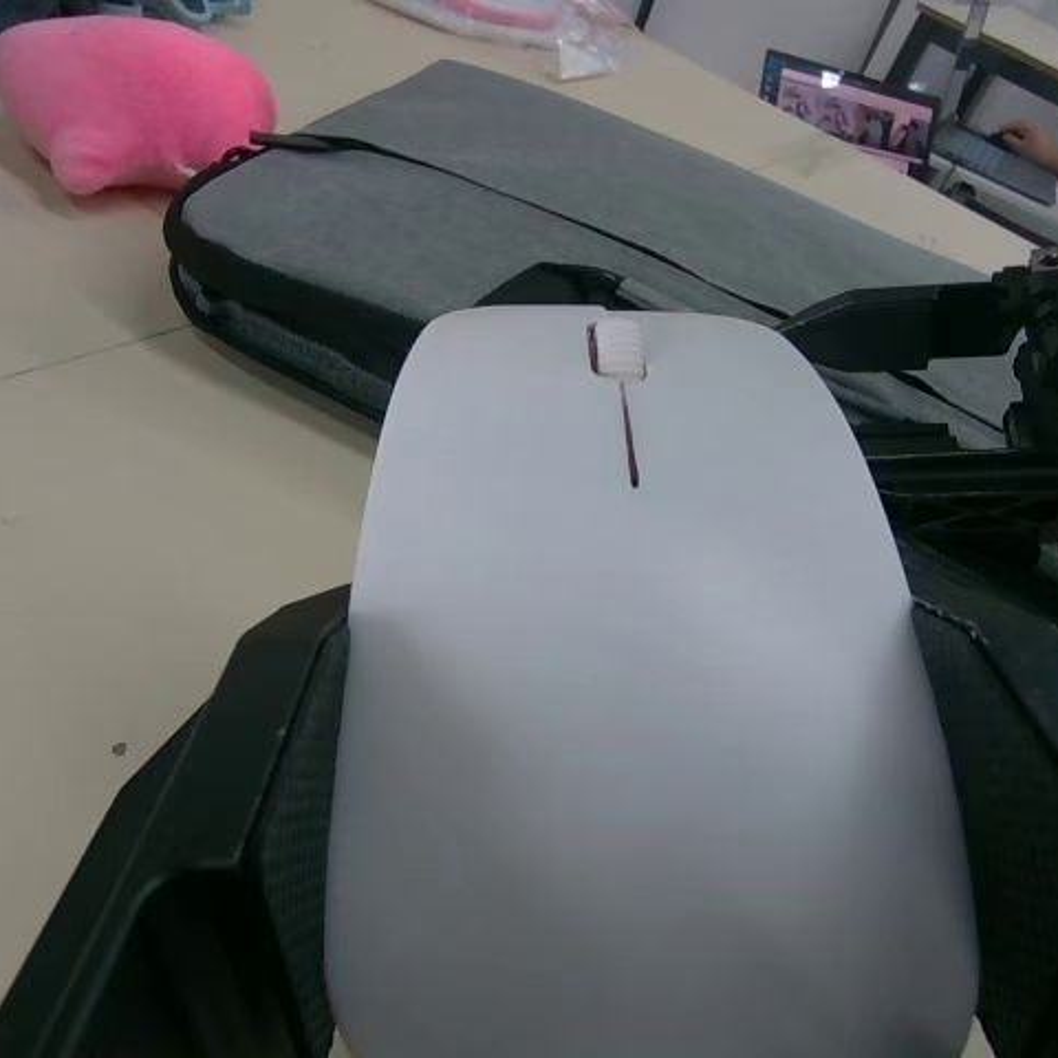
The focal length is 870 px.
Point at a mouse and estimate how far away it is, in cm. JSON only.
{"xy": [646, 810], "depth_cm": 6.8}
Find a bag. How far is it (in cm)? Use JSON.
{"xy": [461, 188], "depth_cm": 29.4}
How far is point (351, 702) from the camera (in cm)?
7.3
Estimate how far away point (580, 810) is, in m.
0.07
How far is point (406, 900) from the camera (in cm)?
6.7
